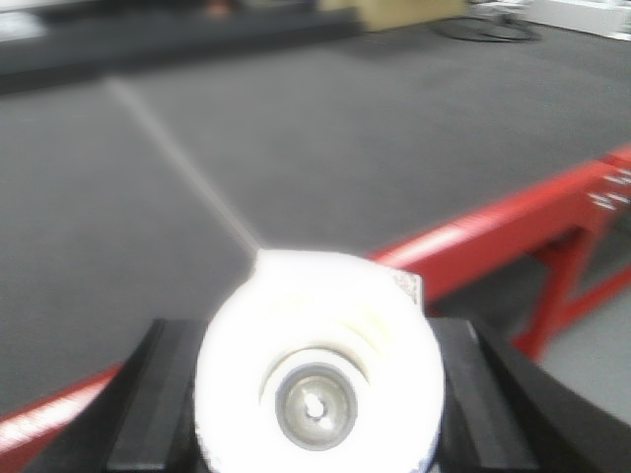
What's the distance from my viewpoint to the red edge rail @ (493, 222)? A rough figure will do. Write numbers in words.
six hundred fifty-five millimetres
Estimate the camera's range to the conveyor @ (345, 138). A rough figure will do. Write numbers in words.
nine hundred forty-three millimetres
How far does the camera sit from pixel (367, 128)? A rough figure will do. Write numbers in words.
nine hundred seventy-nine millimetres
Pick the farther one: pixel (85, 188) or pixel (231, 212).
pixel (85, 188)
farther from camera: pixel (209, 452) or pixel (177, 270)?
pixel (177, 270)
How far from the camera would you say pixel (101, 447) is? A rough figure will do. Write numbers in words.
seventy-three millimetres
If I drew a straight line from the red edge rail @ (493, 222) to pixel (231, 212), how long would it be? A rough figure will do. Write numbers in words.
three hundred fifty-four millimetres
